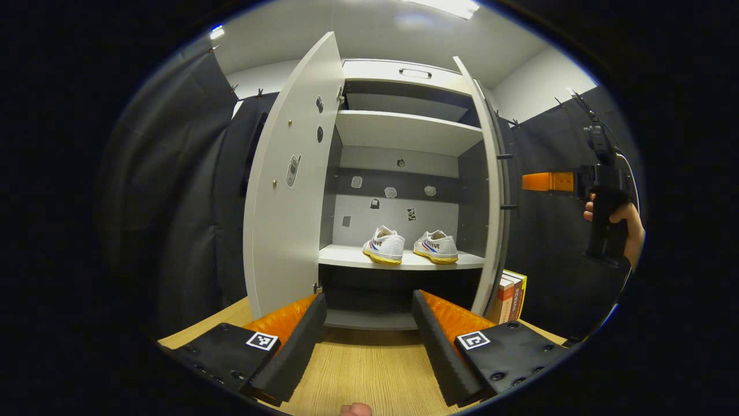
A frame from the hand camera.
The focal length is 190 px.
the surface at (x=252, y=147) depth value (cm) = 81.4
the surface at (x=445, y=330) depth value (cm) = 8.0
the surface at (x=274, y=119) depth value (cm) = 16.4
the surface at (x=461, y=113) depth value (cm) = 54.7
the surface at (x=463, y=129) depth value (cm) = 44.2
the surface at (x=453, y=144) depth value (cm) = 55.8
